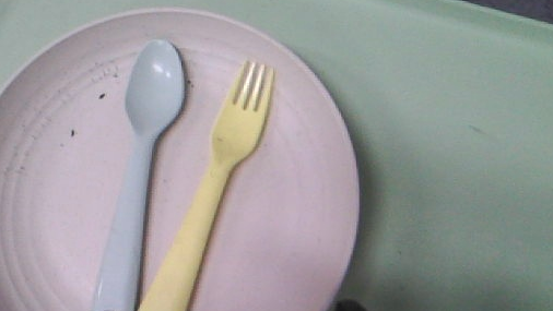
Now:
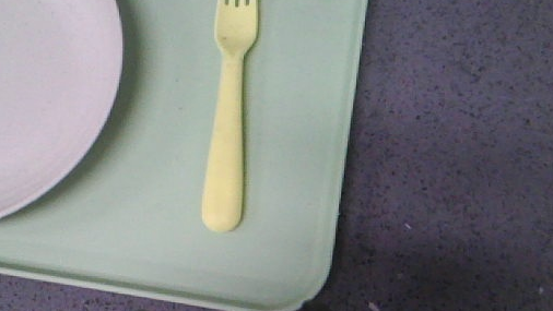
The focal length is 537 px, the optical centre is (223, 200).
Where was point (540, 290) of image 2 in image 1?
out of view
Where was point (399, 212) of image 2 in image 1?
out of view
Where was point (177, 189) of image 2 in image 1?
out of view
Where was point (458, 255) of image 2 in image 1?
out of view
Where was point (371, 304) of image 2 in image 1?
out of view
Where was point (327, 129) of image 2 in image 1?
out of view
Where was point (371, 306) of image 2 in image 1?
out of view
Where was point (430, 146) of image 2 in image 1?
out of view
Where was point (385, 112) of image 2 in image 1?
out of view
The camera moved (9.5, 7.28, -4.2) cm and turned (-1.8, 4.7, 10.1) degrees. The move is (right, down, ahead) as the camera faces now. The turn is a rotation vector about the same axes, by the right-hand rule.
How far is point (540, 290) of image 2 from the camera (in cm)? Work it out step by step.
In image 1: out of view, so can't triangulate
Depth by eye: about 28.6 cm
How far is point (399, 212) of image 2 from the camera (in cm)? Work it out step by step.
In image 1: out of view, so can't triangulate
Depth by eye: about 29.8 cm
